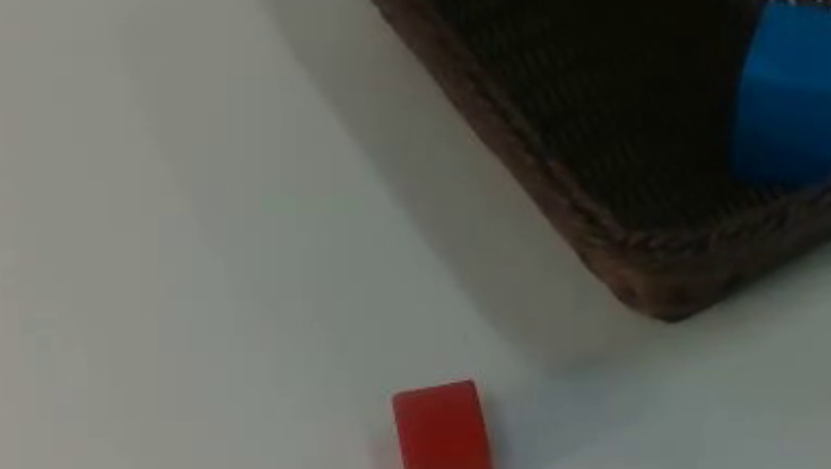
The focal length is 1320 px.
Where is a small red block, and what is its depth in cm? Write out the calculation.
Position in the image: (445, 446)
Opposite edges: (403, 450), (486, 434)
Size in the image = sqrt((486 - 403)^2 + (450 - 434)^2) = 85 px
Physical size: about 2.8 cm
Depth = focal length * physical size / size in the image = 1320 * 2.8 / 85 = 43.5 cm
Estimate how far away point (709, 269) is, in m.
0.44
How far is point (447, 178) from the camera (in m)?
0.56
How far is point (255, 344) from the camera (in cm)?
50.1
